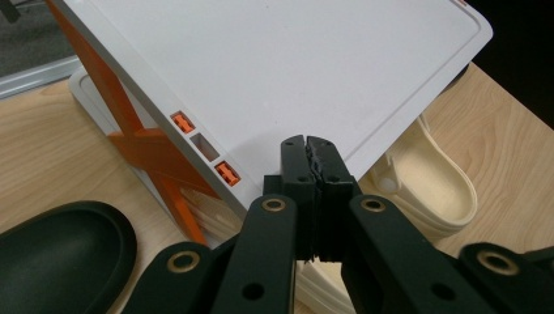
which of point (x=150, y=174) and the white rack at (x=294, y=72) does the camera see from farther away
point (x=150, y=174)
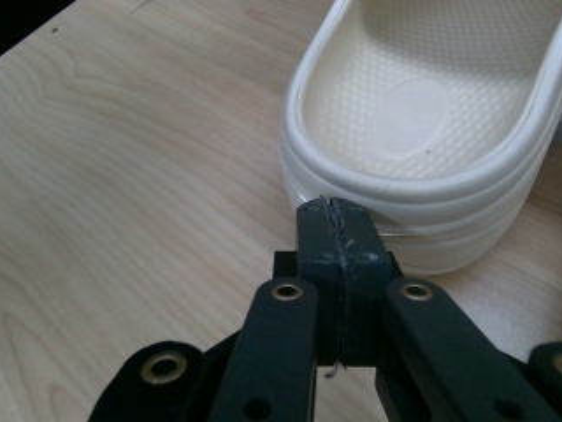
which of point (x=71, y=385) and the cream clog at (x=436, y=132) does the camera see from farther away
point (x=71, y=385)
